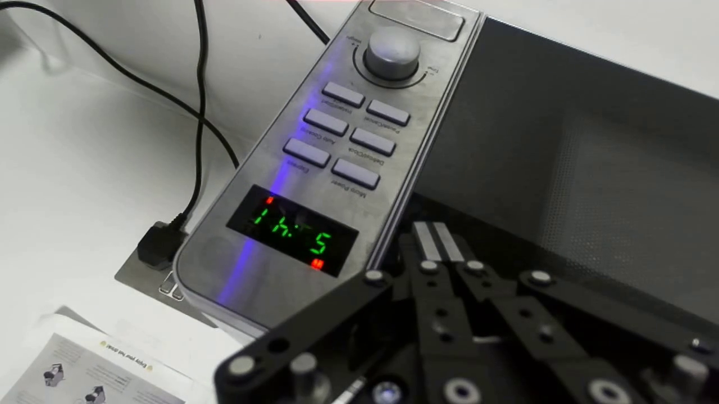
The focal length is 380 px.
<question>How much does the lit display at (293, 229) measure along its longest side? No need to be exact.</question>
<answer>6 cm</answer>
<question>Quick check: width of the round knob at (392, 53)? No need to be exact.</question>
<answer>3 cm</answer>
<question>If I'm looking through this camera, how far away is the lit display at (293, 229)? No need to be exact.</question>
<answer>18 cm</answer>
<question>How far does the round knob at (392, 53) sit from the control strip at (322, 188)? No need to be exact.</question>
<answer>9 cm</answer>
